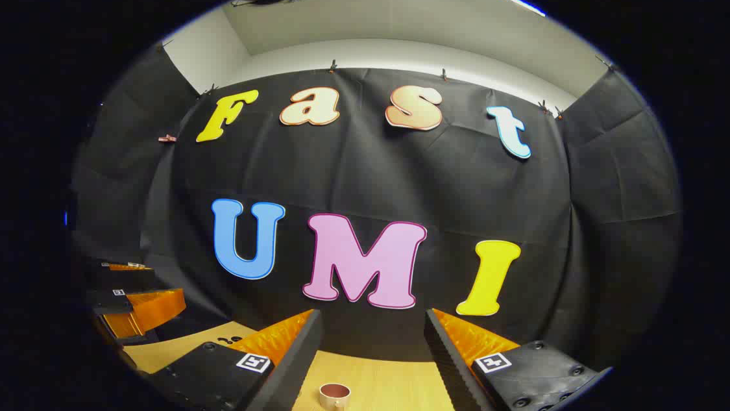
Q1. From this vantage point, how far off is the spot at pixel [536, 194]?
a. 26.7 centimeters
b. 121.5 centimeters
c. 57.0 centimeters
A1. c

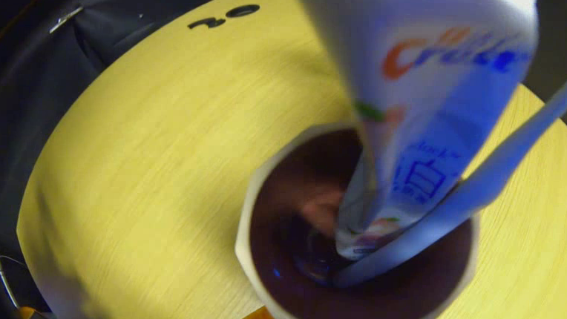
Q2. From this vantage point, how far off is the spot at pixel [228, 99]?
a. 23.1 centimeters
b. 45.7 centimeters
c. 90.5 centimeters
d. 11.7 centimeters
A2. a

